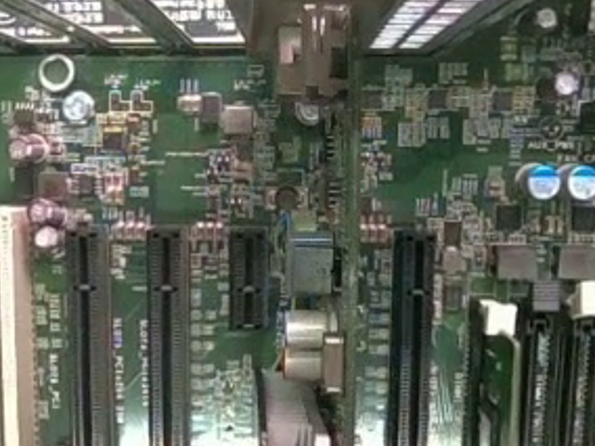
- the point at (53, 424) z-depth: 21.2 cm
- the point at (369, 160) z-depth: 20.7 cm
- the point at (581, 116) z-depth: 20.6 cm
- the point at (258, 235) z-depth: 20.4 cm
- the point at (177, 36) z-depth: 18.4 cm
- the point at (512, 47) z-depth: 20.5 cm
